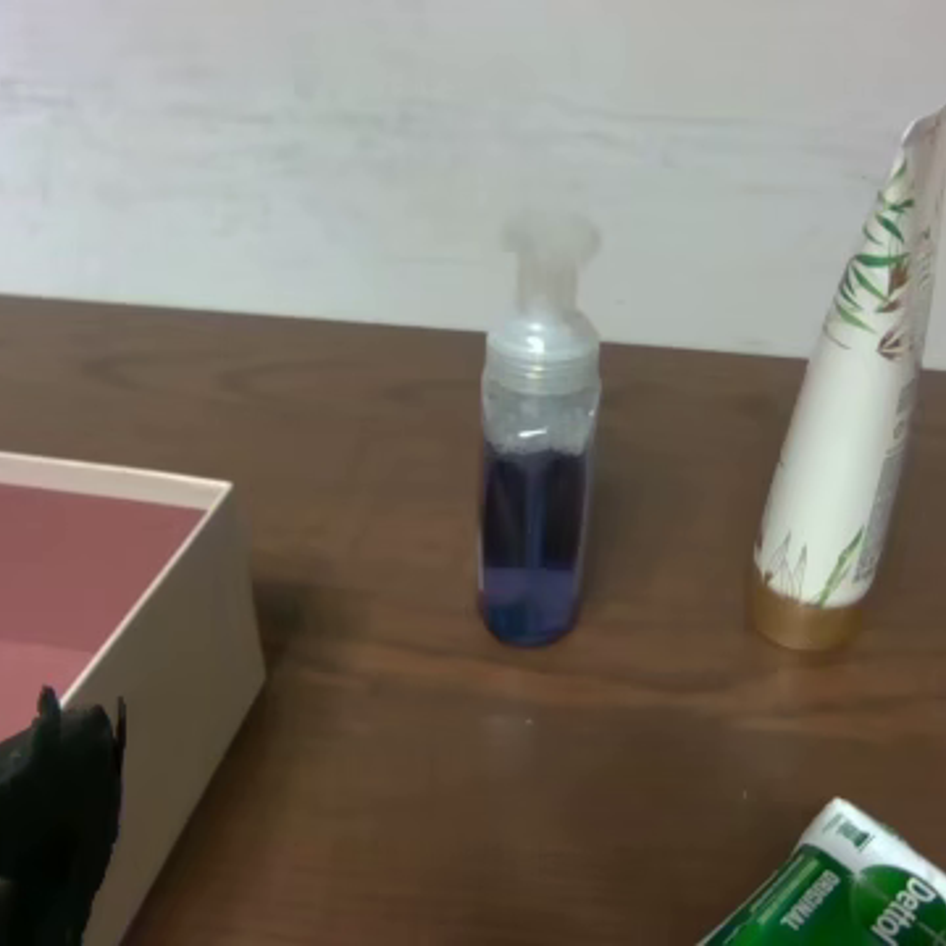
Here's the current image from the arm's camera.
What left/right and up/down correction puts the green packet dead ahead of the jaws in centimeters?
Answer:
8.6 centimetres right, 13.3 centimetres down
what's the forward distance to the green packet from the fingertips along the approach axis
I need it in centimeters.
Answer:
~9.3 centimetres
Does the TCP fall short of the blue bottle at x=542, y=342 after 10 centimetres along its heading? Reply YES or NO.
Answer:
YES
